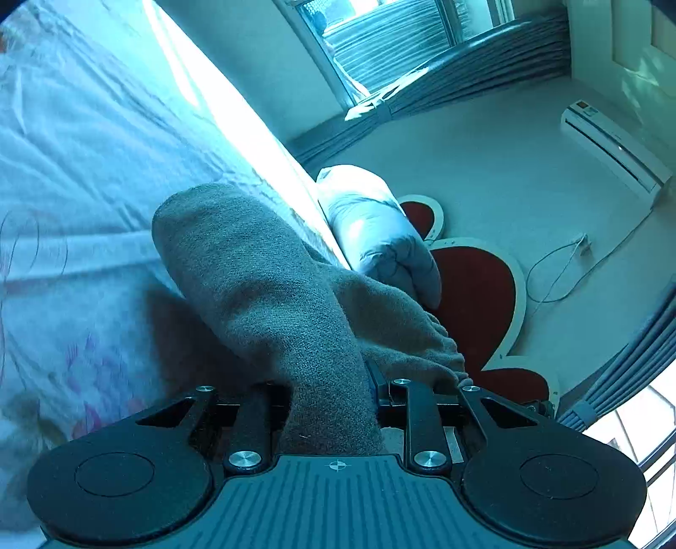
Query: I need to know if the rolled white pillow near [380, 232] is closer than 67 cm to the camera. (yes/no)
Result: No.
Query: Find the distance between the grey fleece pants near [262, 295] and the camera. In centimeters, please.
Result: It's 11.8 cm away.
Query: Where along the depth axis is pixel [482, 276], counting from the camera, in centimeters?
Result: Around 133.8 cm.
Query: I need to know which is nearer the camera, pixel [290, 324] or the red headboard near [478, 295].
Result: Pixel [290, 324] is the nearer one.
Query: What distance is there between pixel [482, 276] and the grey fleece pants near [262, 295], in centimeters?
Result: About 140.1 cm.
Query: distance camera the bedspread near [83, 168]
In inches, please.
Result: 6.0 in from the camera.
